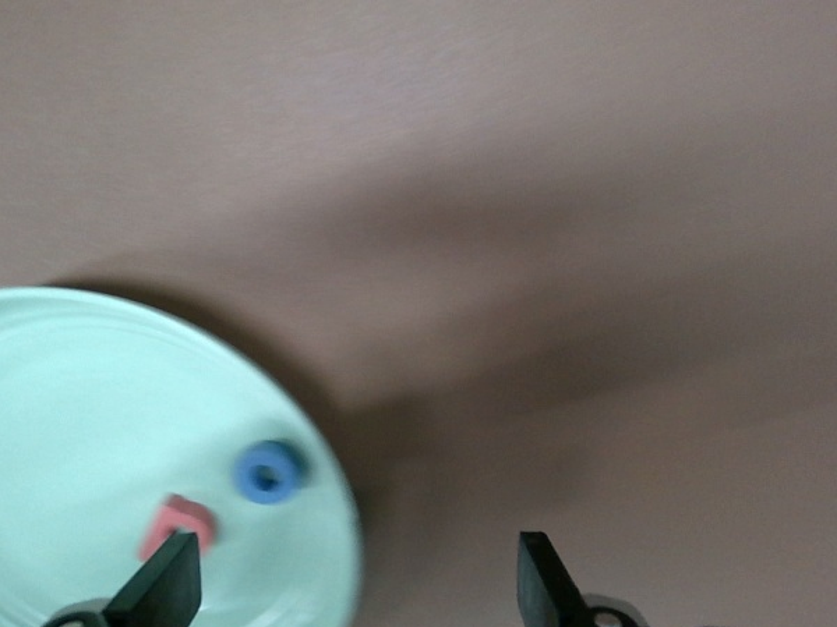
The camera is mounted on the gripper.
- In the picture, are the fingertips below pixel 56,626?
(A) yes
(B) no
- B
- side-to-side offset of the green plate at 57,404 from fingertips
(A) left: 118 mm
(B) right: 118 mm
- A
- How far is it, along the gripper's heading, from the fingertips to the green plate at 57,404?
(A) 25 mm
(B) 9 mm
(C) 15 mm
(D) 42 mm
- D
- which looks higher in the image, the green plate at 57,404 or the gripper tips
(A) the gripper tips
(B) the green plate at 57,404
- B
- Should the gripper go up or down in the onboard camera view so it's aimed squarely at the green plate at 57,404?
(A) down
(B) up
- B
